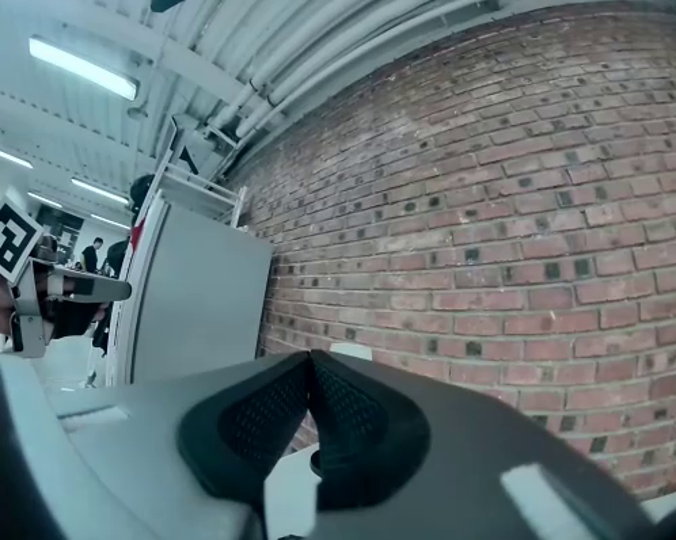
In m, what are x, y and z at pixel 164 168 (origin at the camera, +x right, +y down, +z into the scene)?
(-1.050, -0.607, 0.899)

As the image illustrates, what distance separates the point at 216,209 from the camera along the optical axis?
4.456 ft

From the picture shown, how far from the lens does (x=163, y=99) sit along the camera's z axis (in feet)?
3.760

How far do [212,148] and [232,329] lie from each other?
1.778 meters

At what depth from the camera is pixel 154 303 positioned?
514mm

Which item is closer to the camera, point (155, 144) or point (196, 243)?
point (196, 243)

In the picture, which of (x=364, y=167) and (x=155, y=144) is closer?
(x=364, y=167)

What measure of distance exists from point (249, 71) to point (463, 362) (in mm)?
1753

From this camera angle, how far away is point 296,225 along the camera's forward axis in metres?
0.963

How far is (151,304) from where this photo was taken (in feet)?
1.663

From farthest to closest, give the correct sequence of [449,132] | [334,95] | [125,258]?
[334,95] → [125,258] → [449,132]

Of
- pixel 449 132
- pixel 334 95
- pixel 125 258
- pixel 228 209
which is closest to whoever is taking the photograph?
pixel 449 132

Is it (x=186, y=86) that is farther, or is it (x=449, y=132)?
(x=186, y=86)

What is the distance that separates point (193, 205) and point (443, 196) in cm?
160.5

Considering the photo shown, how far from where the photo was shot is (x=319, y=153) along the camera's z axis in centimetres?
98.4

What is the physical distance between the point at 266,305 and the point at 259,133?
158.3 cm

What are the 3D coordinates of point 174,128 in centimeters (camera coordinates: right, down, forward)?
(-147.4, -128.7, 125.6)

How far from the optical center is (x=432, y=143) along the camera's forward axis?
61.1 centimetres

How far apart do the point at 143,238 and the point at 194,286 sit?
9.71 inches

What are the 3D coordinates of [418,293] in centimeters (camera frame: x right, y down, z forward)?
(22.5, 6.8, 56.5)

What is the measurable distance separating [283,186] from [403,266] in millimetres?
888

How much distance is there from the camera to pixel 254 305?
83.7 cm

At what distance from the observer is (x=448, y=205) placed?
554 mm
